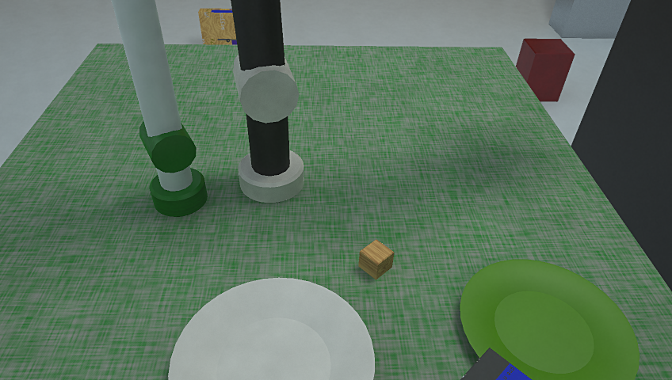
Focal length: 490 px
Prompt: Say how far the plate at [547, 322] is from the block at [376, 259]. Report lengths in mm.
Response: about 194 millimetres

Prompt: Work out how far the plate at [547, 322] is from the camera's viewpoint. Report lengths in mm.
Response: about 525 millimetres

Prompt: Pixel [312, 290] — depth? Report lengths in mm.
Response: about 532 millimetres

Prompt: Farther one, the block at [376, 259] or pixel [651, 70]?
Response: pixel [651, 70]

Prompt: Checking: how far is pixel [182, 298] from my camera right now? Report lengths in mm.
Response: about 540 millimetres

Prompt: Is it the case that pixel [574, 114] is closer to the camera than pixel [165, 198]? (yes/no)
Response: no

